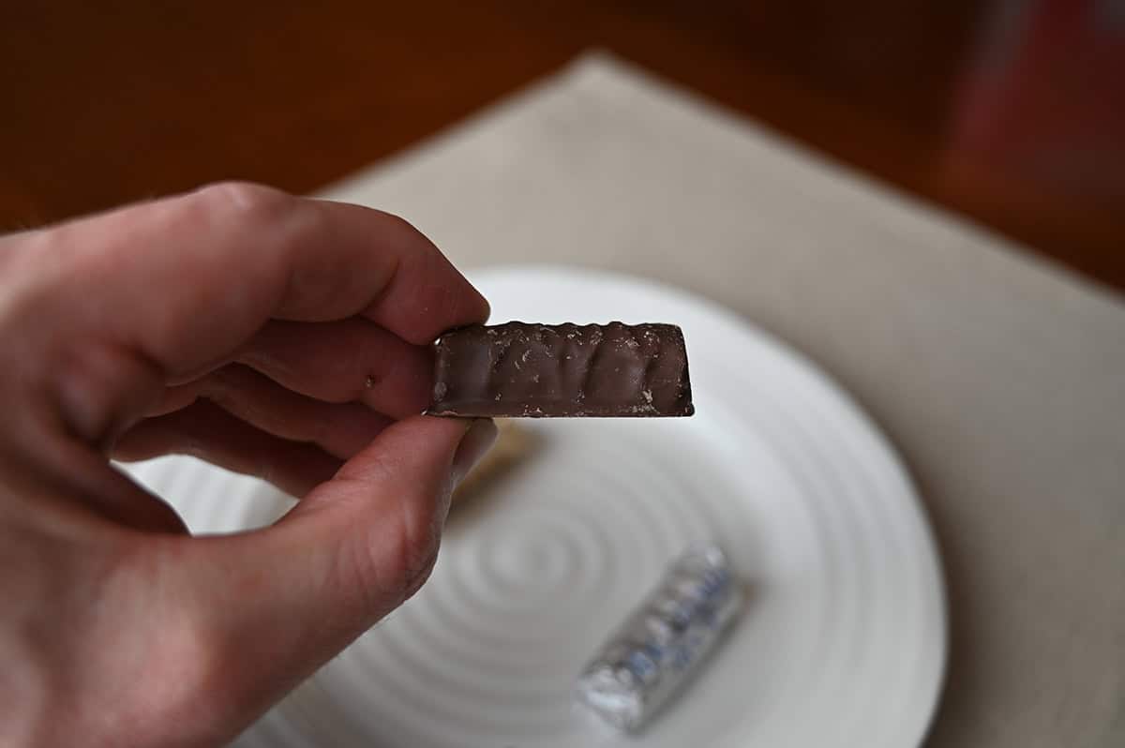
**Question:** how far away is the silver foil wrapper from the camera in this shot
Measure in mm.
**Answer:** Approximately 336mm.

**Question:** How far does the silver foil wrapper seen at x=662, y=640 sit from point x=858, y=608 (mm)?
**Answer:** Approximately 46mm.

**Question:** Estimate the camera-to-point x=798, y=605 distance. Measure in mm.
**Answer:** Approximately 354mm.

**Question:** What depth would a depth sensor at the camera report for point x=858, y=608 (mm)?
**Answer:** Approximately 347mm.

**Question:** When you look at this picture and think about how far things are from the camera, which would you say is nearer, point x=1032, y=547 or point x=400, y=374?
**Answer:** Point x=400, y=374.

